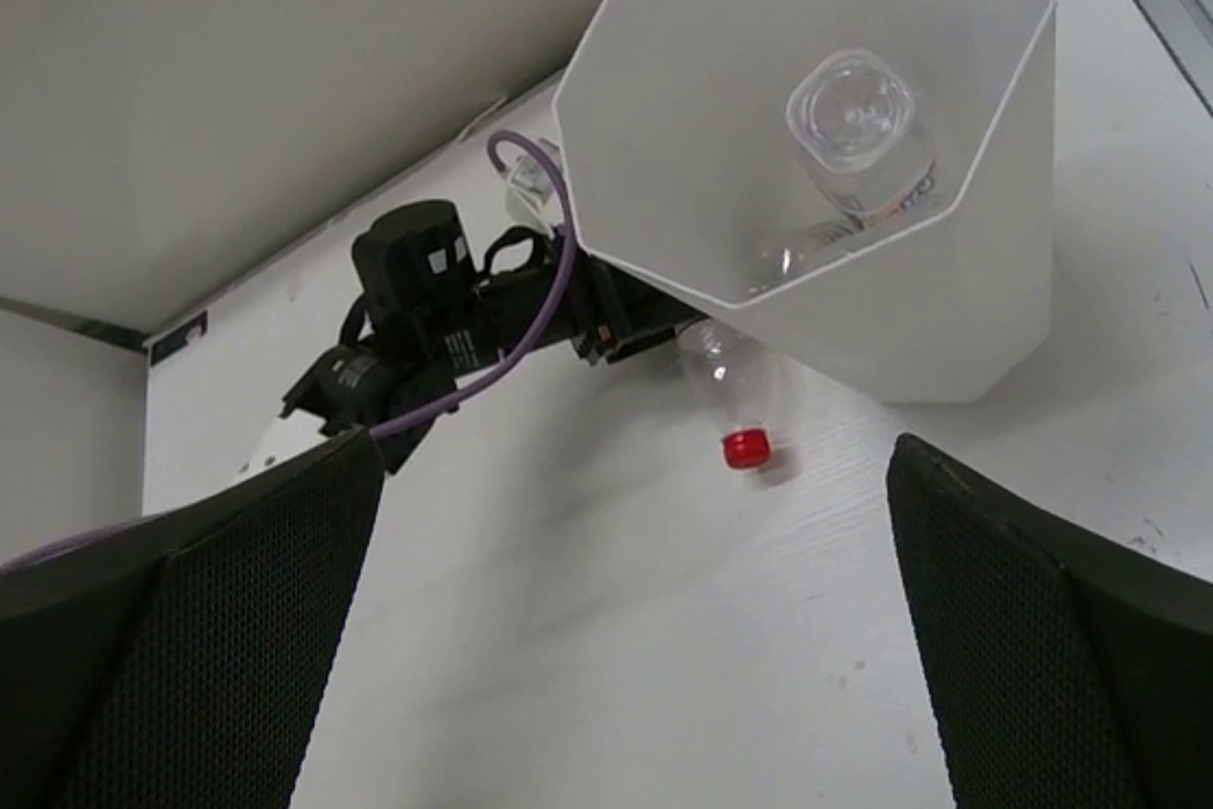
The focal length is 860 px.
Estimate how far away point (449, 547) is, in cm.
74.0
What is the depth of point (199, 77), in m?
0.785
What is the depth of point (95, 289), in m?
1.016
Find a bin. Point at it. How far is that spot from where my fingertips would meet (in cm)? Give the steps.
Where the fingertips would meet: pixel (630, 447), depth ≈ 14.9 cm
Bin: pixel (951, 318), depth ≈ 39.2 cm
Forward = object depth - fingertip depth = 39.2 - 14.9 = 24.3 cm
Right of the fingertips ≈ 13.7 cm
Down from the fingertips ≈ -3.2 cm
Total distance = √(forward² + right² + down²) = √(24.3² + 13.7² + (-3.2)²) = 28.1 cm
